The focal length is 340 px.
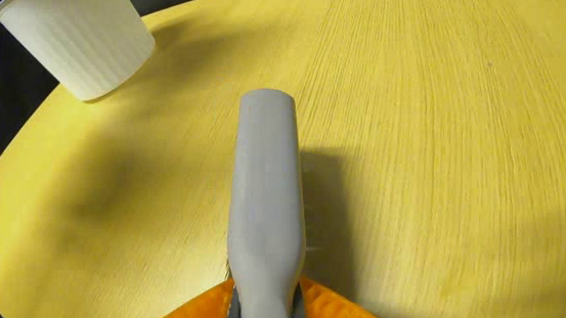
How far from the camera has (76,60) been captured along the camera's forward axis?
0.336 meters

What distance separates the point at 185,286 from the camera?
0.187 metres

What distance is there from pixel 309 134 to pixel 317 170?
0.118ft

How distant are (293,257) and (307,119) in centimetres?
15.2

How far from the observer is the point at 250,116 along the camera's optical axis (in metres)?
0.157

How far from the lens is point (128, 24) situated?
362 millimetres

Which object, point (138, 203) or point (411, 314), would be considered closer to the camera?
point (411, 314)

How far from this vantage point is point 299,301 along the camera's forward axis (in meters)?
0.115

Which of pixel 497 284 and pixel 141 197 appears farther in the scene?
pixel 141 197

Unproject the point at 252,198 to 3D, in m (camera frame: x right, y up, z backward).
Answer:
(-0.012, -0.018, -0.130)

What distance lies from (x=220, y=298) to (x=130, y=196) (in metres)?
0.176

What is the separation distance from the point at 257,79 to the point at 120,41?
8.35 inches

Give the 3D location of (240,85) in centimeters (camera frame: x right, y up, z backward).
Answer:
(-4.1, 8.0, -30.6)

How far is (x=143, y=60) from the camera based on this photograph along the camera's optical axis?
0.406 metres

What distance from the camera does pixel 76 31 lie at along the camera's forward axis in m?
0.308

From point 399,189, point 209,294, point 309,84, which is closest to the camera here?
point 209,294

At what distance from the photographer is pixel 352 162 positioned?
21.0 cm

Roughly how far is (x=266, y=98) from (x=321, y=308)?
113mm

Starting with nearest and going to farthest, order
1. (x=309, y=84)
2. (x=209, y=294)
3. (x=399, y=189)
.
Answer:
(x=209, y=294) → (x=399, y=189) → (x=309, y=84)

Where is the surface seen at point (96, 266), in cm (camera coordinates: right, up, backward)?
(-14.6, -10.0, -21.8)

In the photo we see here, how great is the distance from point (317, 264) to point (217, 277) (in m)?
0.062

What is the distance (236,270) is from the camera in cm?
11.5
